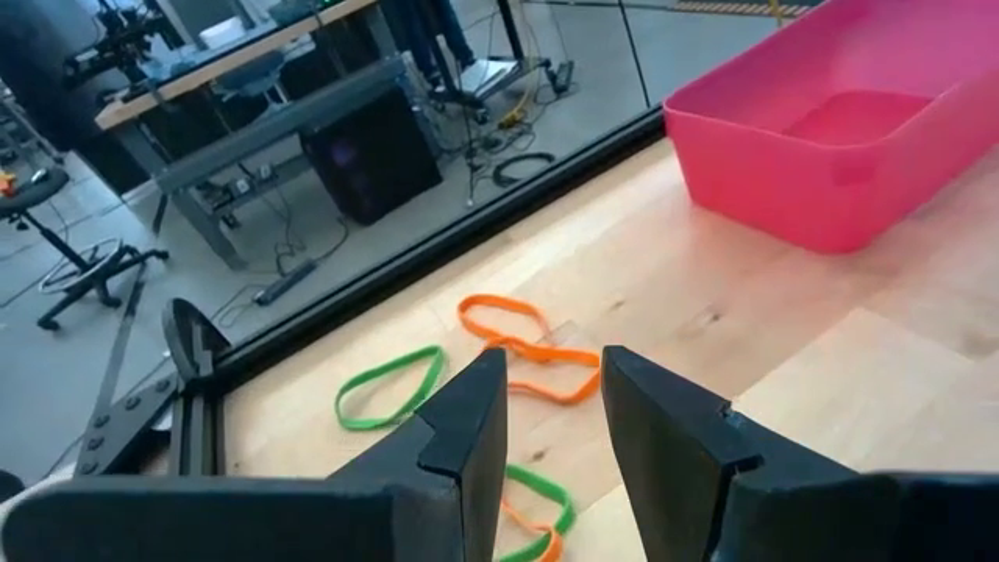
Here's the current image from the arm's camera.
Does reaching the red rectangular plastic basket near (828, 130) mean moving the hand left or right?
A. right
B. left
A. right
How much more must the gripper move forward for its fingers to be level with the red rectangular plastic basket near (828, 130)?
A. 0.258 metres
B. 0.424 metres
A. 0.258 metres
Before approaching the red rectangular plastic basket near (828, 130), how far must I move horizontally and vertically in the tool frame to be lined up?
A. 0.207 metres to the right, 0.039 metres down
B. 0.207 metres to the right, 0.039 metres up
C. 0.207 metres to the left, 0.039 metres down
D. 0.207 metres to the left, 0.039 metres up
B. 0.207 metres to the right, 0.039 metres up
